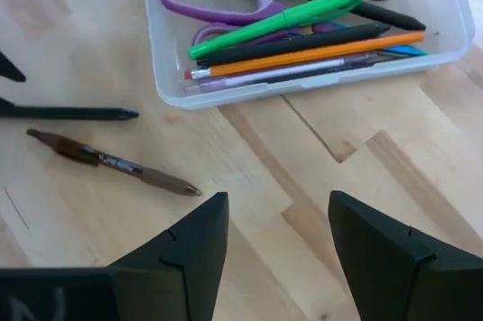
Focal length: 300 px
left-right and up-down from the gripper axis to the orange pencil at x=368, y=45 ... 71 mm to the right; 58 mm up
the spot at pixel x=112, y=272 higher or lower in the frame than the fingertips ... lower
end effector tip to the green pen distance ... 162 mm
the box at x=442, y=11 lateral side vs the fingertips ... right
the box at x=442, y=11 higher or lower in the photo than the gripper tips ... higher
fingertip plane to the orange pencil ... 139 mm
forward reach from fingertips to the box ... 144 mm
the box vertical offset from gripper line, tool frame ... 82 mm up
